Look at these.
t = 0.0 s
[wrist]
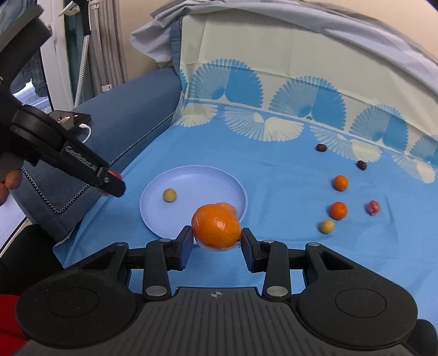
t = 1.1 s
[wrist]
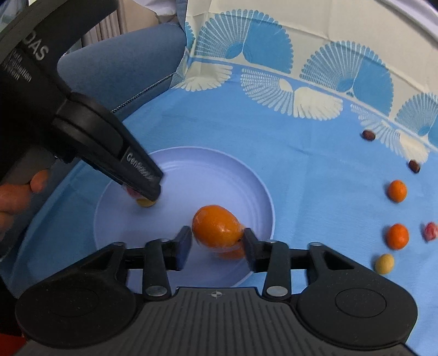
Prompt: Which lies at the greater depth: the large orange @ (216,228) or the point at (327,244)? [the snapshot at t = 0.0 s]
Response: point at (327,244)

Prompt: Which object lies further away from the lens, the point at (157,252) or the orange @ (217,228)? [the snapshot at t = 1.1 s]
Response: orange @ (217,228)

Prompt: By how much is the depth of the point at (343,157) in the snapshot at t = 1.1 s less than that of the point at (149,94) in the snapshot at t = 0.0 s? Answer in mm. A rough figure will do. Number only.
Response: 232

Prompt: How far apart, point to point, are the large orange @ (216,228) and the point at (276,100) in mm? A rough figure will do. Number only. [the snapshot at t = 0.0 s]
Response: 624

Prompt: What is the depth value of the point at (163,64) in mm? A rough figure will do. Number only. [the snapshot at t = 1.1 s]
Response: 419

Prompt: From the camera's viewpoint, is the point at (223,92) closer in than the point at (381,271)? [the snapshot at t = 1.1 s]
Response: no

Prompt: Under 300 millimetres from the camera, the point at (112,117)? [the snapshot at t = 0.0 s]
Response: no

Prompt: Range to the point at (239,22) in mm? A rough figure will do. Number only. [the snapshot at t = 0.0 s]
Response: 531

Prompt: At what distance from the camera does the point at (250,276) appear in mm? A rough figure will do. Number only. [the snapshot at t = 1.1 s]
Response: 185

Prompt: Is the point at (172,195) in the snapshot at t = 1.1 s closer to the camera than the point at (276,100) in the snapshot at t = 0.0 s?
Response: yes

